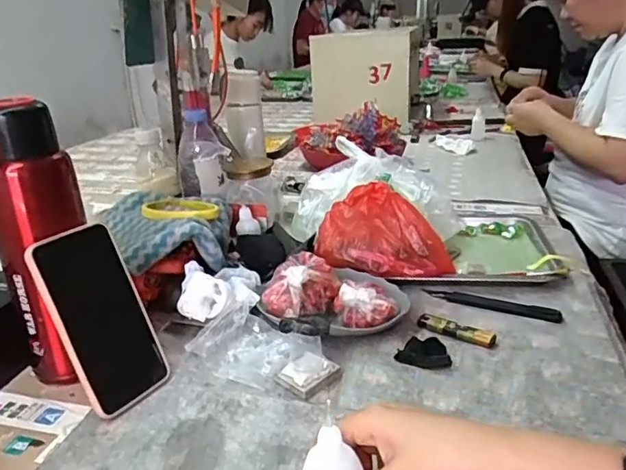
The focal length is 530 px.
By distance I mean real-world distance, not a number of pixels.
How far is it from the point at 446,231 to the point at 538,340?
0.785 ft

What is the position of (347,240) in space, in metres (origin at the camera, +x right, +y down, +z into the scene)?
(0.042, 0.007, 0.645)

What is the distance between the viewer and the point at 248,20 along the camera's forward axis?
2353 mm

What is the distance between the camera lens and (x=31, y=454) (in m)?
0.431

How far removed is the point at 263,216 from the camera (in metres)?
0.734

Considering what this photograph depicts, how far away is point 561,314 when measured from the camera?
1.868 ft

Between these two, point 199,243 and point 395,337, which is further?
point 199,243

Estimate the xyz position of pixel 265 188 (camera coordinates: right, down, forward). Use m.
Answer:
(-0.067, -0.065, 0.748)

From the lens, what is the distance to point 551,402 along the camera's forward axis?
0.453 m

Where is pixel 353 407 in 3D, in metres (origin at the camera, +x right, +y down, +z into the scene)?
(0.035, 0.150, 0.463)

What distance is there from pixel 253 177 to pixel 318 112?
1.074 m

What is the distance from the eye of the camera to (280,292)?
1.883 feet

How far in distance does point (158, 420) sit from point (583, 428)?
1.147 ft

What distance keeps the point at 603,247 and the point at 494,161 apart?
0.284 m

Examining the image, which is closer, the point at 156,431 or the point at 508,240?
the point at 156,431

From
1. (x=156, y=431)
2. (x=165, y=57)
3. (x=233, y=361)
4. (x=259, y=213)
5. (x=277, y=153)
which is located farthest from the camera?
(x=277, y=153)

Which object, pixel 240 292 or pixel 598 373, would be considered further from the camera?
pixel 240 292

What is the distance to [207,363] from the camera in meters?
0.516

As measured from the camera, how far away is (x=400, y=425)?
13.25 inches

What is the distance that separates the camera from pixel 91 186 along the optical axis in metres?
1.071

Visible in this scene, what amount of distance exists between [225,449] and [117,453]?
0.086 meters

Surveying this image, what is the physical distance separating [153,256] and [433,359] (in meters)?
0.308

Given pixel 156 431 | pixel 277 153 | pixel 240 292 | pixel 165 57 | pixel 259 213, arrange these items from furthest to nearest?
pixel 277 153, pixel 165 57, pixel 259 213, pixel 240 292, pixel 156 431
